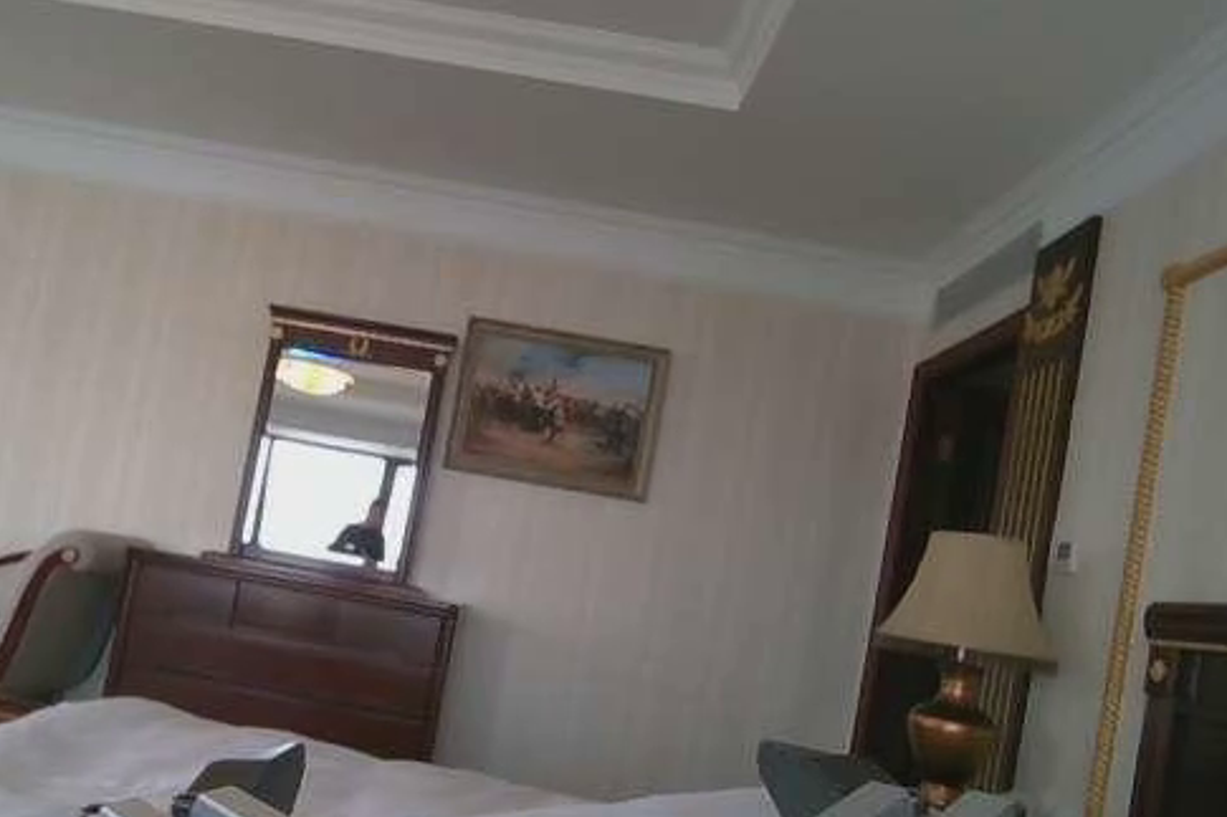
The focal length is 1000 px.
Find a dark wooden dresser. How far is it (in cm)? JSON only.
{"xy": [236, 641], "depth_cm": 327.9}
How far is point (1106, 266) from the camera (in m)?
2.533
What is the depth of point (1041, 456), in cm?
264.7
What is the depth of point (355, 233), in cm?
378.4
